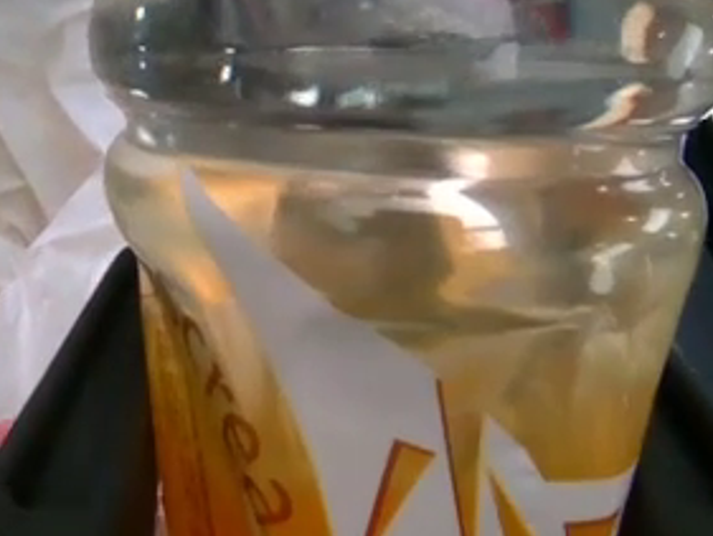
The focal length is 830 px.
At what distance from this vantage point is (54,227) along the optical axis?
34.1cm

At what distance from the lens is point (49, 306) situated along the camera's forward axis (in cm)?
32.7

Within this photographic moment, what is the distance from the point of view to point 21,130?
37.2 cm

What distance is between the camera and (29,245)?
35.2 cm
